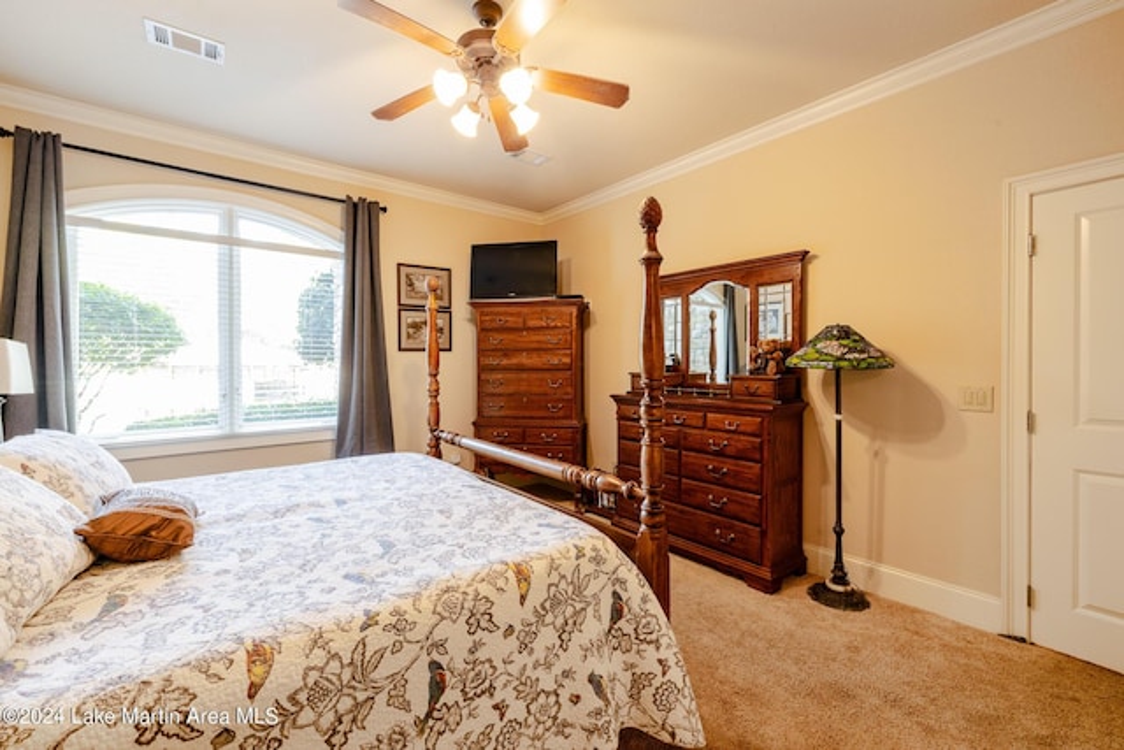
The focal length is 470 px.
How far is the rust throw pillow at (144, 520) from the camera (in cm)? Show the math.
Edges: (75, 530), (196, 530)
True span ≈ 34.9 cm
Span in pixels = 196 - 75 = 121 px
Distance = focal length · true span / span in pixels = 470 · 34.9 / 121 = 135.6 cm
